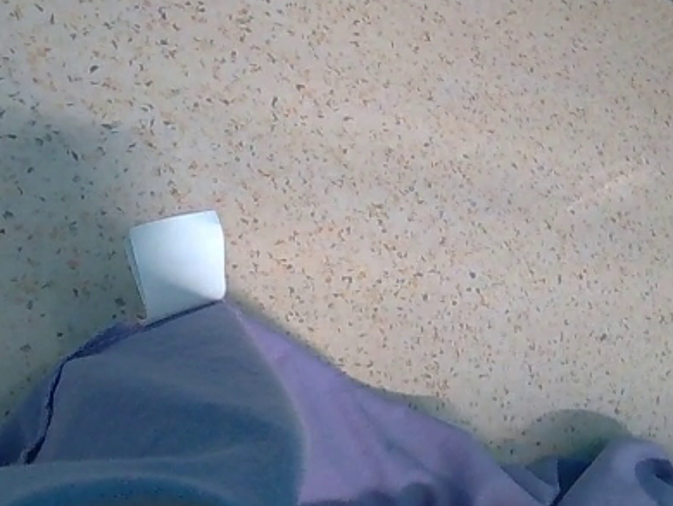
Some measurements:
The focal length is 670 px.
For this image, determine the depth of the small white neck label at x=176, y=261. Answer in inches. 8.1
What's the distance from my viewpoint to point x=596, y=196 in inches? 17.8
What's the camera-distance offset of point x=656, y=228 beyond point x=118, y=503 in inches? 15.7
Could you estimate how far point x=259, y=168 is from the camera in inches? 12.1
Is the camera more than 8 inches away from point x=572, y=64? yes
